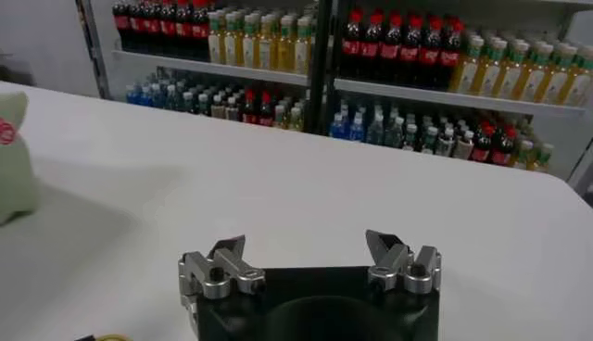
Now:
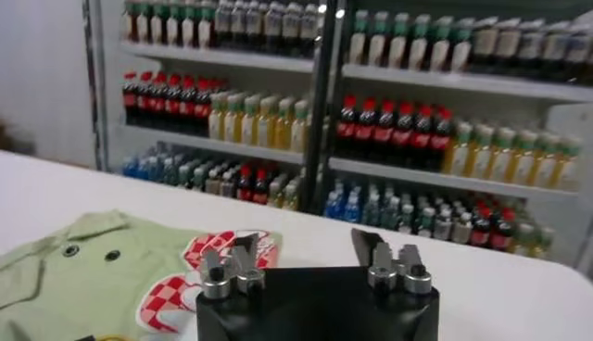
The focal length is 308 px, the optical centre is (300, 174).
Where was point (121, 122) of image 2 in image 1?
[117, 47]
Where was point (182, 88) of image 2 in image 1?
[176, 6]
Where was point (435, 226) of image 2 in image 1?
[438, 144]
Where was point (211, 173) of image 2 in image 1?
[216, 99]
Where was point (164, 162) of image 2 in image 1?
[167, 89]
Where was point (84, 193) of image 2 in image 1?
[102, 120]
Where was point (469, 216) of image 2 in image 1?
[472, 134]
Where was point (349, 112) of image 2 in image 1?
[355, 28]
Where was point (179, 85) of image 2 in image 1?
[172, 3]
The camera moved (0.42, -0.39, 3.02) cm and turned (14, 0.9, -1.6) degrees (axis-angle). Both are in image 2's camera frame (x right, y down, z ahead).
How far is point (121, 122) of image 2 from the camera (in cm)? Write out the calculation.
Same point in image 1: (117, 47)
Lens distortion: small
Without the rotation = (117, 47) rotated by (-14, -0.9, 1.6) degrees = (125, 123)
Parallax in x = 125 − 121 = 4 px, too small to triangulate
Estimated depth ≈ 142.8 cm
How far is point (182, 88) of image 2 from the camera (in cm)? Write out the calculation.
Same point in image 1: (176, 6)
Lens distortion: small
Without the rotation = (176, 6) rotated by (-14, -0.9, 1.6) degrees = (186, 90)
Parallax in x = 186 − 182 = 4 px, too small to triangulate
Estimated depth ≈ 133.1 cm
